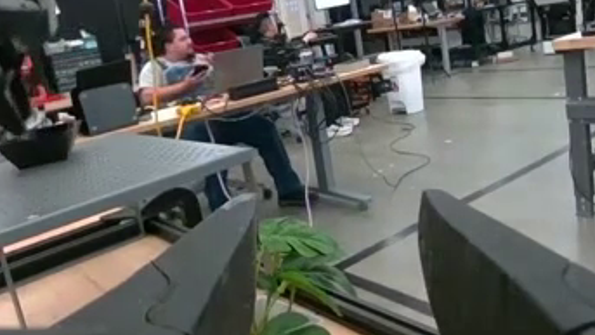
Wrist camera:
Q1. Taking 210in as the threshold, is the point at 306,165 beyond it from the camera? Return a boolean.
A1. False

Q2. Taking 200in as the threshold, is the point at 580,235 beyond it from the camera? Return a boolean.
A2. False

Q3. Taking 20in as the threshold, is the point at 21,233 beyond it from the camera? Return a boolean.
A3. False

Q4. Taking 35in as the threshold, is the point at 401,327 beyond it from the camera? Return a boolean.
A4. False

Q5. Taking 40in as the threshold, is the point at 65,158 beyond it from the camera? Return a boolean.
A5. False

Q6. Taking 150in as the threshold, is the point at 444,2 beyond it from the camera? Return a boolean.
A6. True

